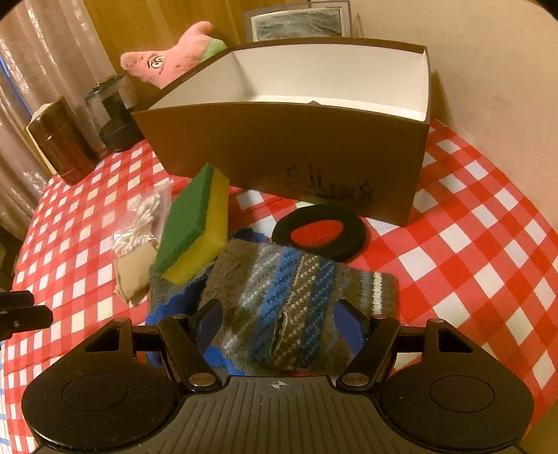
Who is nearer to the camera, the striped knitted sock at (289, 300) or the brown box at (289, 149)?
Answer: The striped knitted sock
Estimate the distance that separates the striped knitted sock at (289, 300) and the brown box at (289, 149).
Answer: 129 mm
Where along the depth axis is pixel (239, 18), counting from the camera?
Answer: 438 mm
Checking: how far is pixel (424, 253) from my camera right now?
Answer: 214 mm
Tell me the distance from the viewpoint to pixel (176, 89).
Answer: 320 mm
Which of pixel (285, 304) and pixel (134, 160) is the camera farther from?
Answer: Pixel (134, 160)
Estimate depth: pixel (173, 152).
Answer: 308 mm
